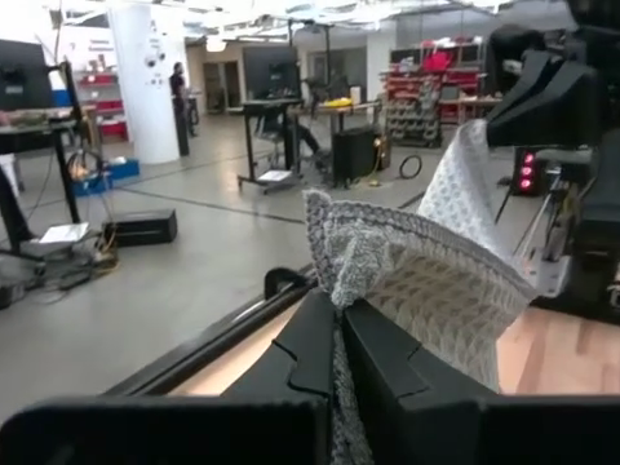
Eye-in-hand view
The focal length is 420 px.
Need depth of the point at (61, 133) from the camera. Somewhere near 2.82 m.
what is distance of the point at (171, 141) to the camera About 5.75 m.
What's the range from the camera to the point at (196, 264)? Roughly 2.89 m.
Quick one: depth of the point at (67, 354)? About 1.96 m.
